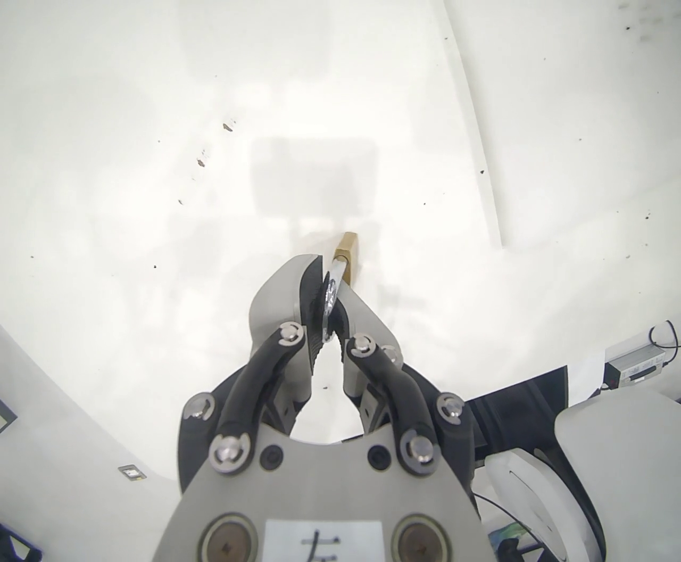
Where in the image can you see a white table? Write "None" for anything that's not in the picture.
(x=133, y=133)

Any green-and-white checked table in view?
Nope

